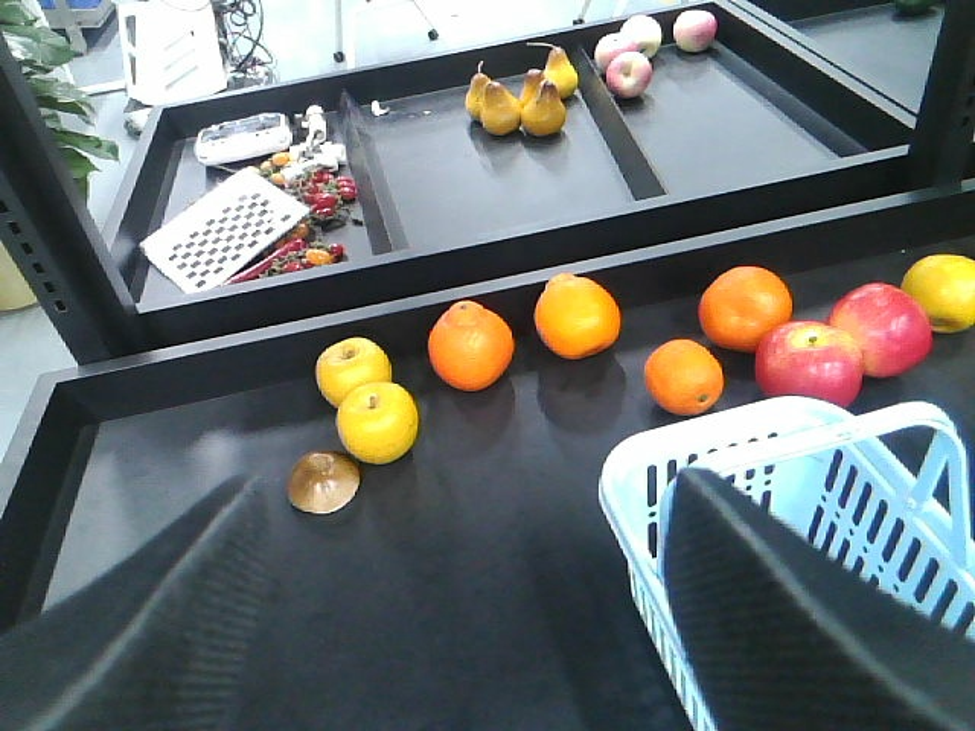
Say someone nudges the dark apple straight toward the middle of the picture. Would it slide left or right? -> left
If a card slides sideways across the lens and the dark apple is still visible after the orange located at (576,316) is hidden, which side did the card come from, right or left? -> left
